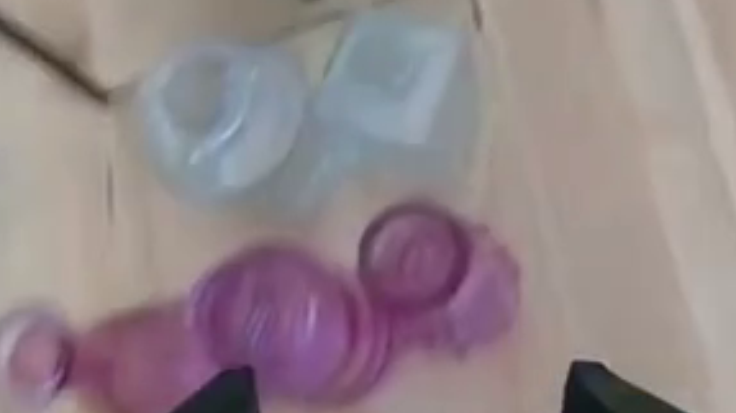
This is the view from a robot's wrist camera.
Which object has the greater depth, the spot at pixel <534, 44> or the vases at <270, 329>?
spot at pixel <534, 44>
Which object has the greater depth, the spot at pixel <32, 396> or the spot at pixel <519, 368>?
spot at pixel <519, 368>
Which object has the greater depth, the spot at pixel <642, 398> or the spot at pixel <232, 214>?
spot at pixel <232, 214>
Judging from the image, how far is the spot at pixel <534, 44> from the vases at <270, 329>, in mm? Leave out the unit.
235
So how far away from us is the spot at pixel <516, 32> in this picture, in mm? Leave out the unit.
448
